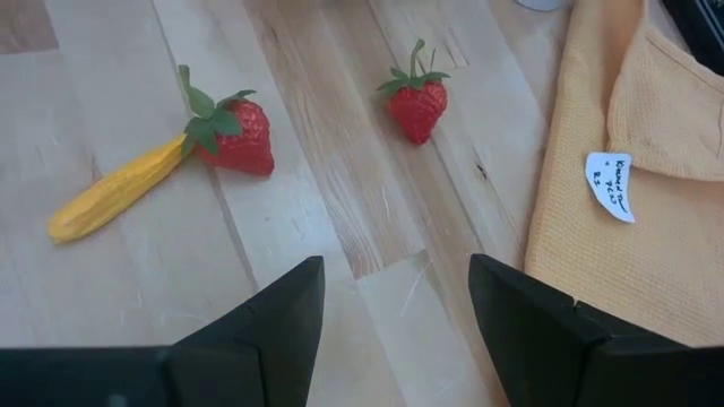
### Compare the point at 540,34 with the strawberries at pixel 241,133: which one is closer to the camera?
strawberries at pixel 241,133

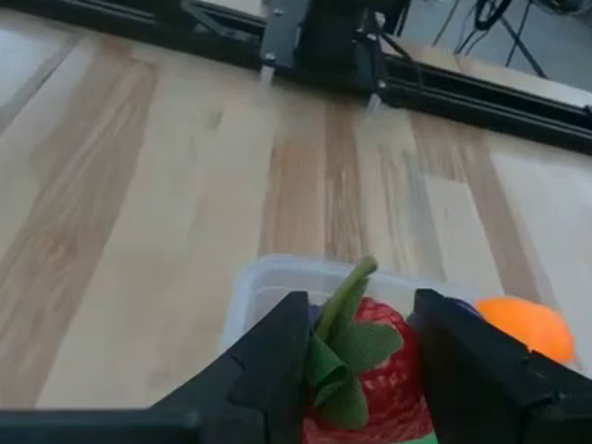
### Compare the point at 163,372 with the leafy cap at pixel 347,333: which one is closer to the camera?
leafy cap at pixel 347,333

